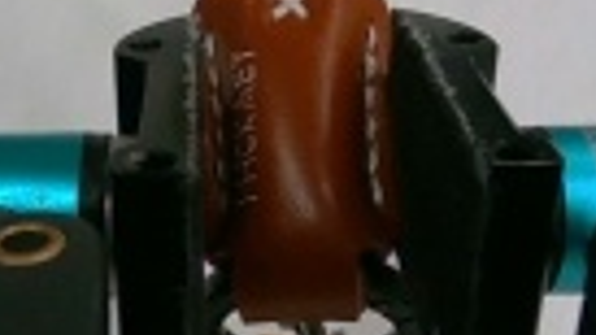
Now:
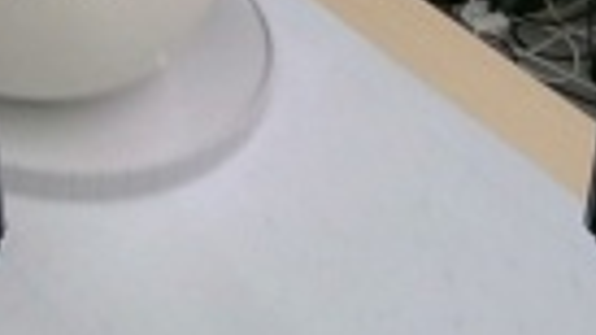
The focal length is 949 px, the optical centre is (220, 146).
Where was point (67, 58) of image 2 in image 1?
out of view
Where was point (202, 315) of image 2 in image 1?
out of view
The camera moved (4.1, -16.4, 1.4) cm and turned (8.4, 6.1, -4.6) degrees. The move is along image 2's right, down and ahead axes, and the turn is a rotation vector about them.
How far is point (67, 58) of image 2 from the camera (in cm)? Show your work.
Match in image 1: out of view, so can't triangulate
Estimated depth ≈ 31.7 cm
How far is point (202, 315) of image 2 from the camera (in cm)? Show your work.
Match in image 1: out of view, so can't triangulate
Estimated depth ≈ 32.0 cm
